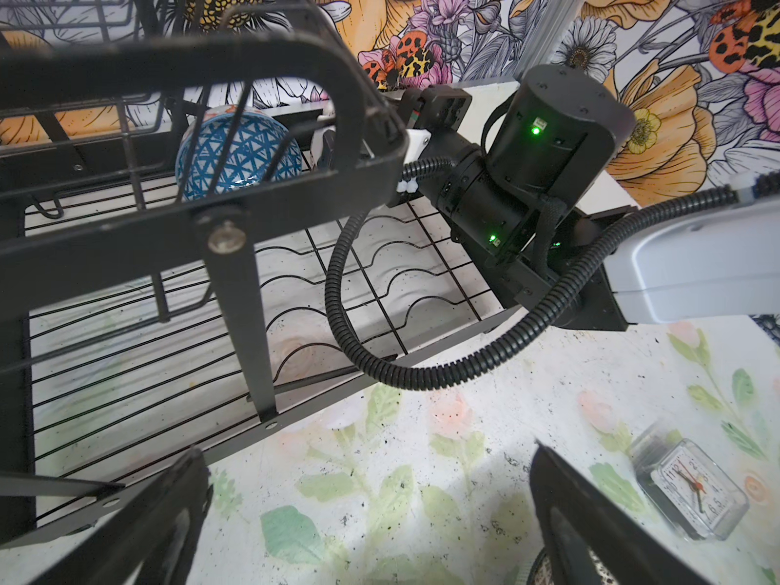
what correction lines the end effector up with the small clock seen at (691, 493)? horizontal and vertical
right by 0.283 m; down by 0.196 m
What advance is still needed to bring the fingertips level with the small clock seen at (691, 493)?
0.115 m
